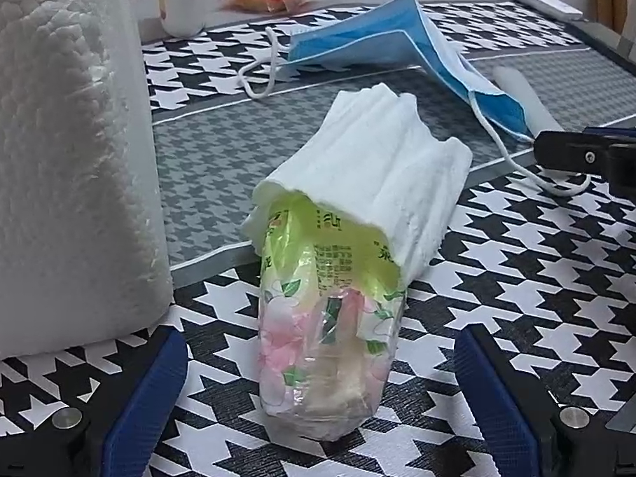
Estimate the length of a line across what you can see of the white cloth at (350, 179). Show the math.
Actual size: about 6.0 cm
Edges: (291, 157), (449, 218)
Apparent size = sqrt((449 - 291)^2 + (218 - 157)^2) = 169 px
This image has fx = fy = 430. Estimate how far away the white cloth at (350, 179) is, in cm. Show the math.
Distance from the camera = focal length * actual size / apparent size = 430 * 6.0 / 169 = 15.3 cm
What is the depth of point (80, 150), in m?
0.08
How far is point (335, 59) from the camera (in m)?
0.26
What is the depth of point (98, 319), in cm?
12.0
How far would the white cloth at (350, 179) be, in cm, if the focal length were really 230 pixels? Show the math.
Distance from the camera = focal length * actual size / apparent size = 230 * 6.0 / 169 = 8.2 cm
